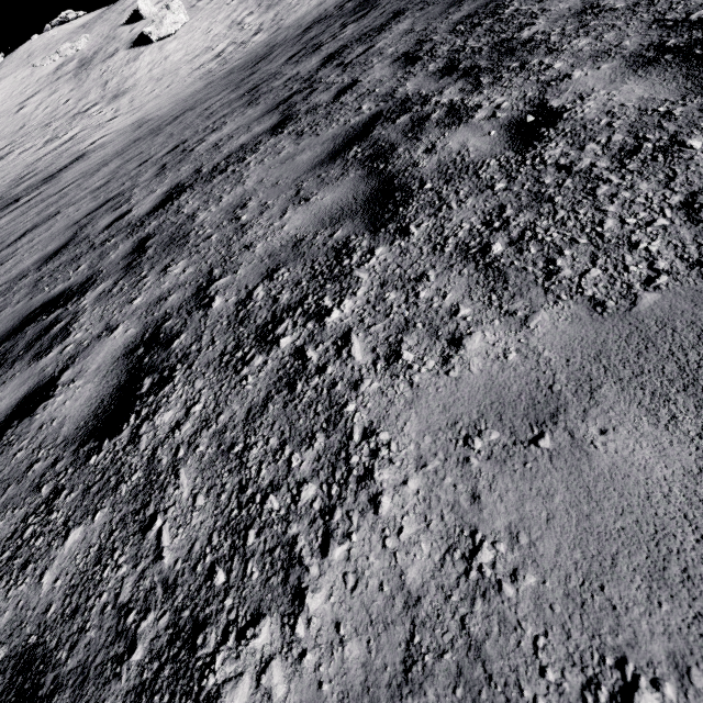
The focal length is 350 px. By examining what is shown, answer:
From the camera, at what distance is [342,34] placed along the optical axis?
9992 mm

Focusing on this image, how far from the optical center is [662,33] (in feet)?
8.66

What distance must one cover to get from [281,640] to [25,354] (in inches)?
142

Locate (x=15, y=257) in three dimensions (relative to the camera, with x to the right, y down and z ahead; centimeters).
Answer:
(-635, -178, 665)

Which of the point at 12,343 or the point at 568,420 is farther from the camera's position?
the point at 12,343

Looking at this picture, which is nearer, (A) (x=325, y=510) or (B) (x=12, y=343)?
(A) (x=325, y=510)

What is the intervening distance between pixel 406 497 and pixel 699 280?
130 cm

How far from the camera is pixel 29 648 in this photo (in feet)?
4.19

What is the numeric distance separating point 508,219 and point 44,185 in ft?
61.9

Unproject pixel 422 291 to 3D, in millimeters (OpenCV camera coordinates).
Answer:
(356, -301, 1766)

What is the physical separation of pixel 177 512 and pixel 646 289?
2.02 m

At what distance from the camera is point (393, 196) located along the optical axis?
8.38ft

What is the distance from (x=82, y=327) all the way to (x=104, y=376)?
3.51ft

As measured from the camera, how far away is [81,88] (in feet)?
86.5

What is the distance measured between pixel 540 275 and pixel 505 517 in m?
1.06

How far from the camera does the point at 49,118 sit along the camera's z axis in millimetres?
24906

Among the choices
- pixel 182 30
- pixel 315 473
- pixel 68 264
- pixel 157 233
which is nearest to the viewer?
pixel 315 473

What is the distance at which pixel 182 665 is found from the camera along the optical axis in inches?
41.8

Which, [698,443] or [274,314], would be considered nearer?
[698,443]

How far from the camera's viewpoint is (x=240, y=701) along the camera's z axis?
0.95 meters

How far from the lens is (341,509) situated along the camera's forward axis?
3.92ft

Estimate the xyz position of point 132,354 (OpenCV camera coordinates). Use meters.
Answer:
(-1.52, 0.02, 2.43)

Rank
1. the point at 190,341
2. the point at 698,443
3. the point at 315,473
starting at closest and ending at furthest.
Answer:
1. the point at 698,443
2. the point at 315,473
3. the point at 190,341
